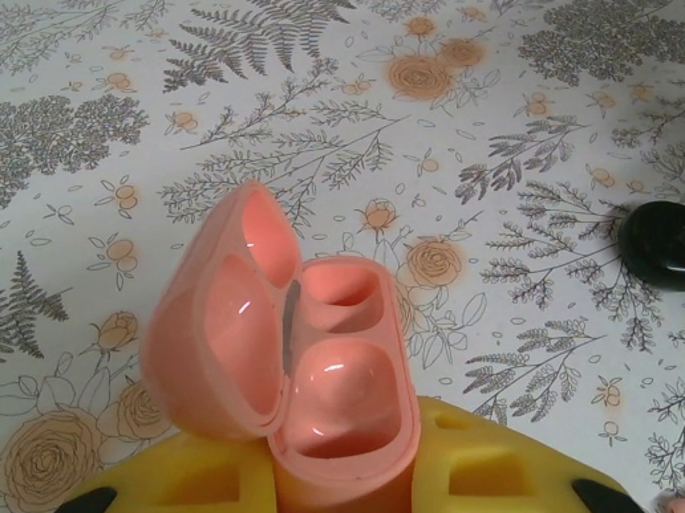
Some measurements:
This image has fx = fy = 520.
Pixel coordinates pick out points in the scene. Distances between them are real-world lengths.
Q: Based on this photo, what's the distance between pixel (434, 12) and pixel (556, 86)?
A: approx. 10.8 centimetres
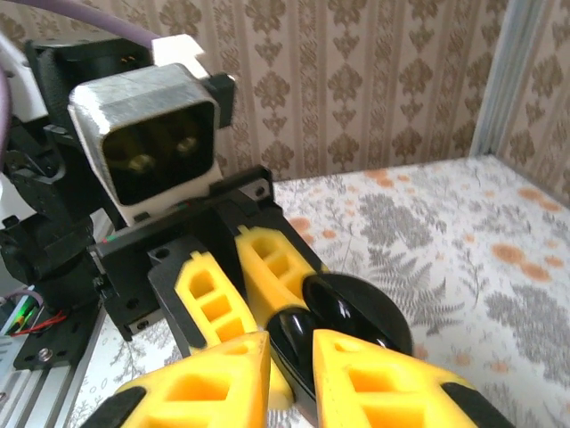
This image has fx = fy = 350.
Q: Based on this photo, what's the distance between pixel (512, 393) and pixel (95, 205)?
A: approx. 40.8 centimetres
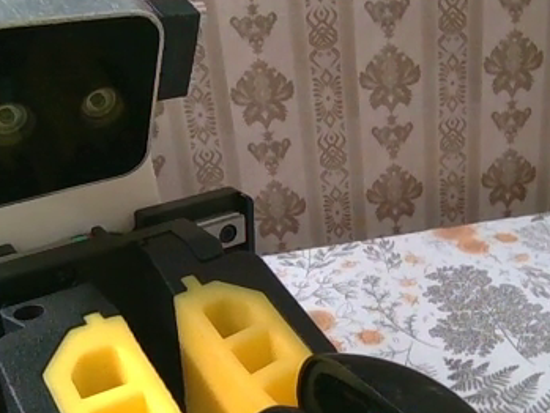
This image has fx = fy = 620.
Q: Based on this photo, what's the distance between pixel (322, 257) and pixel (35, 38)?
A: approx. 54.8 centimetres
